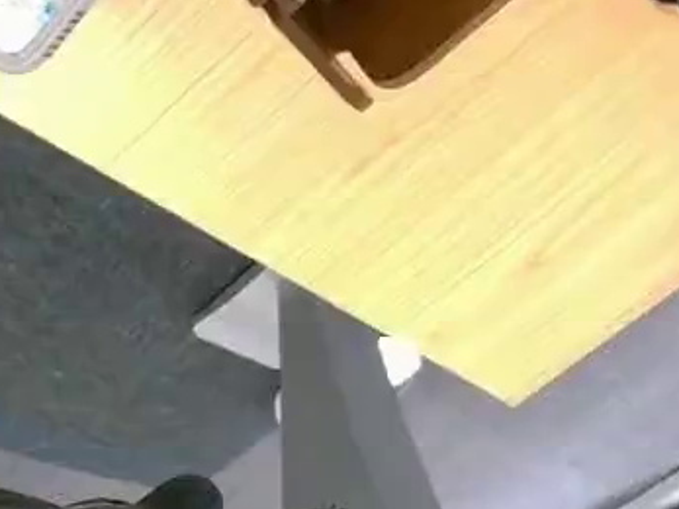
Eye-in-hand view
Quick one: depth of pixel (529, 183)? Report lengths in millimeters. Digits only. 465
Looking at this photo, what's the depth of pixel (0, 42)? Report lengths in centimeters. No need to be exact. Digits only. 27
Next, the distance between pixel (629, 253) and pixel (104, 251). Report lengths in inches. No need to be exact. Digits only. 45
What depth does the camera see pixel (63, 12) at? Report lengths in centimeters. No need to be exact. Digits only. 27
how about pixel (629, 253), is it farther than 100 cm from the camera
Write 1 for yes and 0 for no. 0
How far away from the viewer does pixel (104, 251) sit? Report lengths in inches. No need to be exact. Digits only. 60
